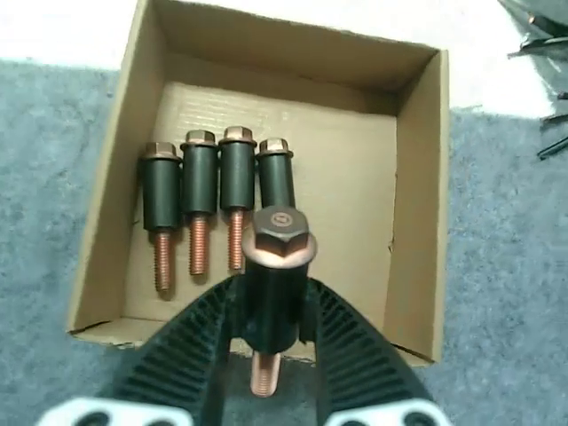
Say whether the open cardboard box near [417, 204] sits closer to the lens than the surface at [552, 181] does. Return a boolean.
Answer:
true
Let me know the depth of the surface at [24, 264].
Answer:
about 19.7cm
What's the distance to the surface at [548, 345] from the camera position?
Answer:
about 23.5cm
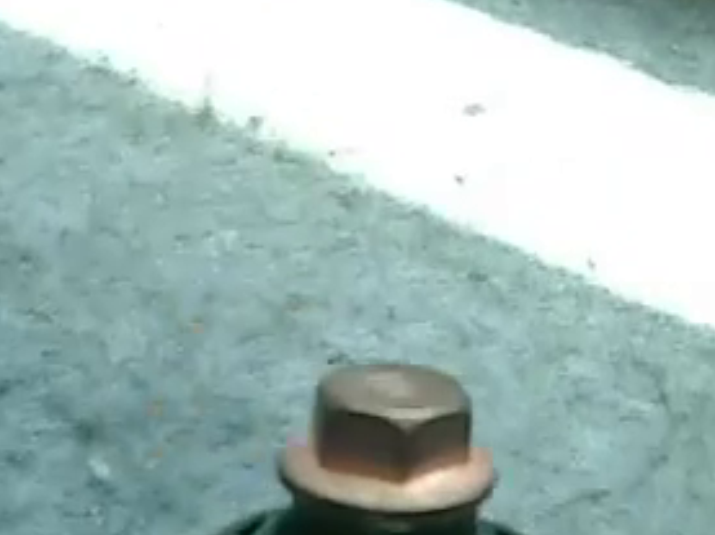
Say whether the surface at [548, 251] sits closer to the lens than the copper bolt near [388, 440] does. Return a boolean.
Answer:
false
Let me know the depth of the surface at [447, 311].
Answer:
about 28.1cm
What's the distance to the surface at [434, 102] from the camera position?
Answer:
about 33.4cm
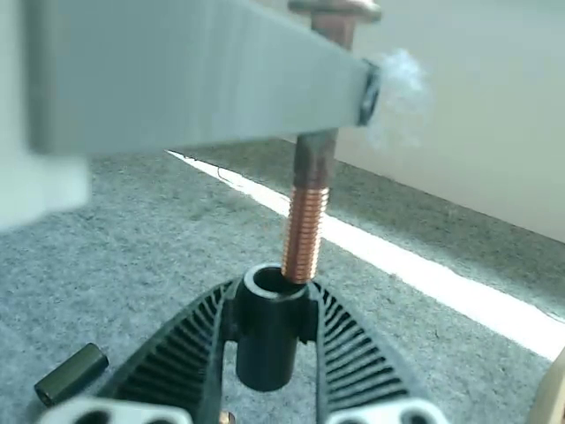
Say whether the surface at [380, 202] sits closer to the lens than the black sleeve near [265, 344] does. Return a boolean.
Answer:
false
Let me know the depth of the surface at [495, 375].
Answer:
about 26.4cm
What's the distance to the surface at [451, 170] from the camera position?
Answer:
about 45.3cm
